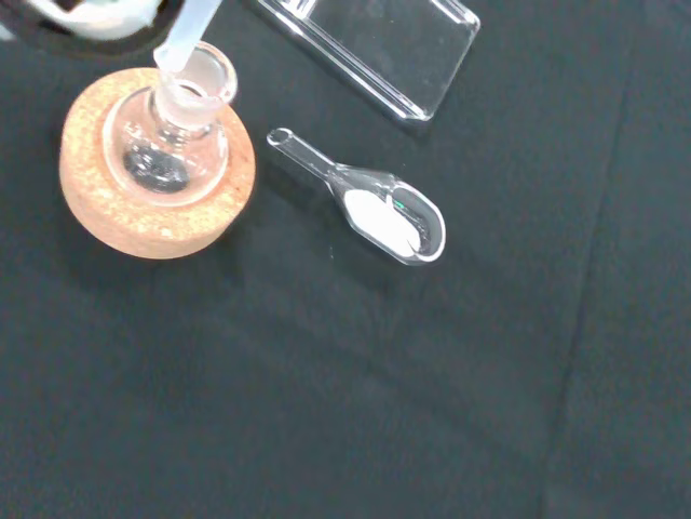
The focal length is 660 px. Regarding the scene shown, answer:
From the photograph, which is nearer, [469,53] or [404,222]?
[404,222]

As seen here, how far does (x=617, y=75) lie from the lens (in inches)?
19.14

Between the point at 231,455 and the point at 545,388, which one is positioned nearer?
the point at 231,455

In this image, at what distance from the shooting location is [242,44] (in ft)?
1.142

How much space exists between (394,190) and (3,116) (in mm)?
179

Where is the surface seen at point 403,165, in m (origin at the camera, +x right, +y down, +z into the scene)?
(0.031, -0.054, 0.373)

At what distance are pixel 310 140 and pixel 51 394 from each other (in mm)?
175

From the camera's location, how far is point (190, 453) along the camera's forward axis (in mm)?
277

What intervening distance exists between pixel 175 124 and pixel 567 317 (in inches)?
10.14

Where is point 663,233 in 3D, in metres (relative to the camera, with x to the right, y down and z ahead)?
(0.217, -0.019, 0.458)

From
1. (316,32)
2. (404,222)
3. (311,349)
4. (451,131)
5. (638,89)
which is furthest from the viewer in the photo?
(638,89)

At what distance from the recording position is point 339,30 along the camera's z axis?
38.0cm

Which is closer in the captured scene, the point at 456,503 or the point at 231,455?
the point at 231,455

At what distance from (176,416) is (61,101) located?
0.149 meters

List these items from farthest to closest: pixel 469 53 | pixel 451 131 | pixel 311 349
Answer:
pixel 469 53 > pixel 451 131 > pixel 311 349

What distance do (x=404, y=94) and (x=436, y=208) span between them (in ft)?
0.264

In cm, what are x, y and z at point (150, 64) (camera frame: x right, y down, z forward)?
(-9.6, -9.5, 32.2)

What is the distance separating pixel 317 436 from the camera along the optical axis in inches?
11.98

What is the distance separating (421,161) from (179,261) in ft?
0.507

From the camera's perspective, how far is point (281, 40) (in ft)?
1.181

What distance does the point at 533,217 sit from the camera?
40.7 cm

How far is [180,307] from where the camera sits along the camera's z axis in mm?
293

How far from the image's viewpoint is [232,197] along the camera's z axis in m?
0.289
